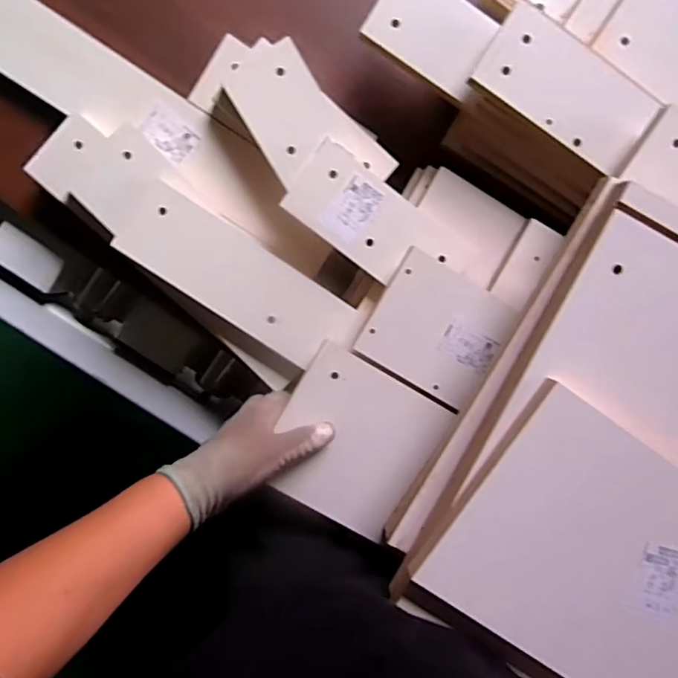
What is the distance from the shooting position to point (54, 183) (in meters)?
0.555

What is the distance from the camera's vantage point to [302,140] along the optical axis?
55.0 cm

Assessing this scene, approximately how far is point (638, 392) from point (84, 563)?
0.429 m

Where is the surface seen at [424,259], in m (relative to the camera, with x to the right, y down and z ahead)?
(0.080, -0.074, 0.519)

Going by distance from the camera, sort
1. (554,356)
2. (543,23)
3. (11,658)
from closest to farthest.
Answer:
(11,658)
(554,356)
(543,23)

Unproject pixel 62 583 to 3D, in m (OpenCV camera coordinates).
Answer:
(-0.186, 0.165, 0.377)

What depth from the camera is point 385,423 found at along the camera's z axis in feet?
1.731

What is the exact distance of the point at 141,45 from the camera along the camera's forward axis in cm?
57.1

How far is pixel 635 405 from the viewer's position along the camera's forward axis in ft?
1.432

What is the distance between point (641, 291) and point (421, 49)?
301 mm

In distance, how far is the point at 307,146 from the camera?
0.549 meters

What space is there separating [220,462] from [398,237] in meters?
0.270

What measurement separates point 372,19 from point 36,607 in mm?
547

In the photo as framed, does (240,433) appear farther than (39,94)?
No

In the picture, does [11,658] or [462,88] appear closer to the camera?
[11,658]

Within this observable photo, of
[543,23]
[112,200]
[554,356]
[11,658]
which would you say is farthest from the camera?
[112,200]

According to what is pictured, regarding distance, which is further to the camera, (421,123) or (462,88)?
(421,123)

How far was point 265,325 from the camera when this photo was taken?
0.551 m

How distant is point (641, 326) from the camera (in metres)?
0.427

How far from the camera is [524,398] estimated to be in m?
0.425

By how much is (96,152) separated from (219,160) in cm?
11.9

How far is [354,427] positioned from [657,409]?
253 millimetres

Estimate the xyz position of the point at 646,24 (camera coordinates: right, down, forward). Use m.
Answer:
(0.294, -0.301, 0.537)
